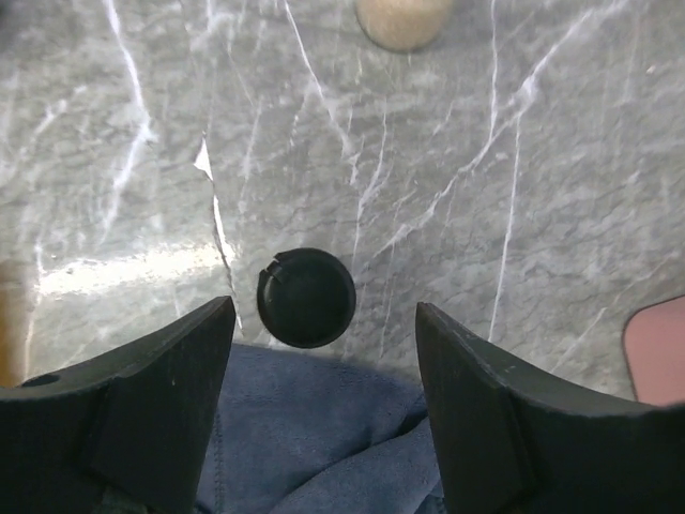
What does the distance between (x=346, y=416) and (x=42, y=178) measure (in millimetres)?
238

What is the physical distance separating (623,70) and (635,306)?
17.7cm

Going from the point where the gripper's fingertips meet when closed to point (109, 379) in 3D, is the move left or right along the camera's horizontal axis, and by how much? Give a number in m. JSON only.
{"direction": "left", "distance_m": 0.037}

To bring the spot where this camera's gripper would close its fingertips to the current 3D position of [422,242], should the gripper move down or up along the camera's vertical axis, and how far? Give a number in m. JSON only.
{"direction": "up", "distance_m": 0.029}

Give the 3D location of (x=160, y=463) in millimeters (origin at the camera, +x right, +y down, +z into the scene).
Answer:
(-40, 44, 91)

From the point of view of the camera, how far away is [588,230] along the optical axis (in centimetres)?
30.2

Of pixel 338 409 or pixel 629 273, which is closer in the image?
pixel 338 409

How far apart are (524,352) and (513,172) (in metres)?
0.13

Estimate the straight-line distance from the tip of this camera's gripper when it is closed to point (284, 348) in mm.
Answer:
130

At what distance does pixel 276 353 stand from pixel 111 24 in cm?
23.2

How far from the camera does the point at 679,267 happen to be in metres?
0.31

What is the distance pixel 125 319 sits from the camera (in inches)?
10.12

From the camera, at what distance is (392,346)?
28.0cm

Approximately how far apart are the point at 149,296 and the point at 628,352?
12.98 inches

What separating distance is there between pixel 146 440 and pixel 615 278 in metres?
0.33

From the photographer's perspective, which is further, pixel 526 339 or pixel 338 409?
pixel 526 339

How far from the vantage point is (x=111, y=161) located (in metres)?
0.26

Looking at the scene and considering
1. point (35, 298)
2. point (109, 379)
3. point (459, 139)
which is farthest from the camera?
point (459, 139)

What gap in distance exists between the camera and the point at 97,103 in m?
0.26

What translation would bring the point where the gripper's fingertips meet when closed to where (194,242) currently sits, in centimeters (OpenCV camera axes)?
(-8.7, -2.8, 11.5)

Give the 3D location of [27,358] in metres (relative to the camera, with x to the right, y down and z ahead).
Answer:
(-0.189, 0.059, 0.249)

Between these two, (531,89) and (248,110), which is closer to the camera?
(248,110)

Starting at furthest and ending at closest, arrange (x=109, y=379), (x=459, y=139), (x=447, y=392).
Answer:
1. (x=459, y=139)
2. (x=447, y=392)
3. (x=109, y=379)

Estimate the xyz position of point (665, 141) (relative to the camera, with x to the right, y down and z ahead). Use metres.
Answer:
(0.245, -0.089, 0.313)

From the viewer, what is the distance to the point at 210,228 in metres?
0.27

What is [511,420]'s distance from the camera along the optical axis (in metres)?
0.07

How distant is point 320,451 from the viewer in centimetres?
26.1
